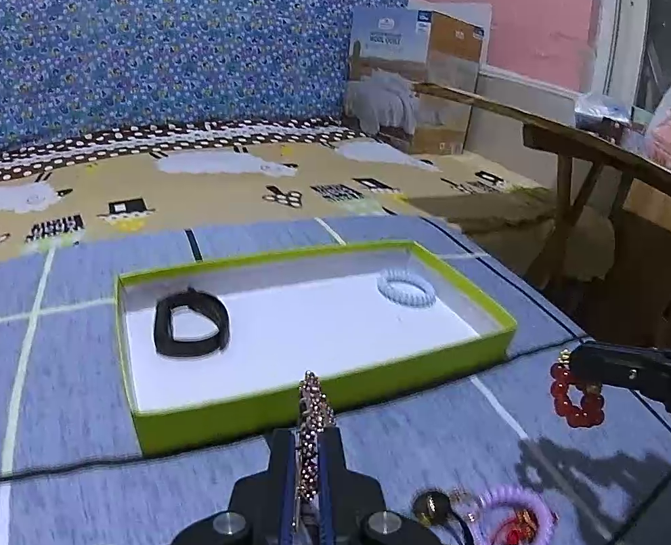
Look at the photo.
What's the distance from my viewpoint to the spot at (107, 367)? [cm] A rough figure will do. 24 centimetres
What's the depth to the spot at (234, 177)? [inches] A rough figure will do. 36 inches
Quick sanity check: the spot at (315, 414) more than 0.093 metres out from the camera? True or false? true
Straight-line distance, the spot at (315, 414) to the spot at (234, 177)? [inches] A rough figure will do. 33 inches
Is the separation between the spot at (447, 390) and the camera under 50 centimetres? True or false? true
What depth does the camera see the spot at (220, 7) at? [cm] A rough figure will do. 117 centimetres
